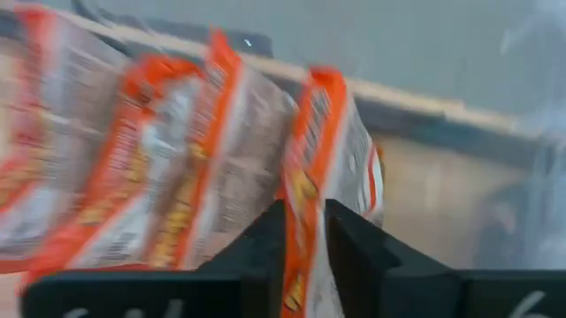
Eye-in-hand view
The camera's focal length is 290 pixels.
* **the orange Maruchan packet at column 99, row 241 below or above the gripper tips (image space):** below
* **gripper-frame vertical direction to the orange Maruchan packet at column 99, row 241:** down
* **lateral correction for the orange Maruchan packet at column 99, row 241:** left
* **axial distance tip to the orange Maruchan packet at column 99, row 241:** 0.6 in
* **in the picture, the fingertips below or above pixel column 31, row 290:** above
